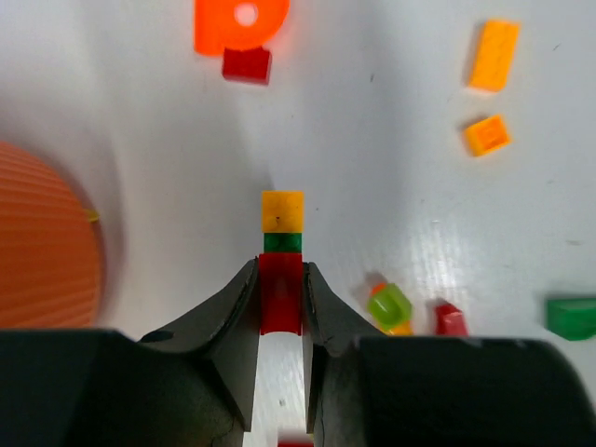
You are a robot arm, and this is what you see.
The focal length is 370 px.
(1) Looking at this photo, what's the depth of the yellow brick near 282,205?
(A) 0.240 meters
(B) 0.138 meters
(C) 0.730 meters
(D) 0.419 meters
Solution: (B)
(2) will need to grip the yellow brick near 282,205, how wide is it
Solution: 0.015 meters.
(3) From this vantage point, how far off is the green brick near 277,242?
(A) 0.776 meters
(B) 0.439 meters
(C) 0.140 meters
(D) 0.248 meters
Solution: (C)
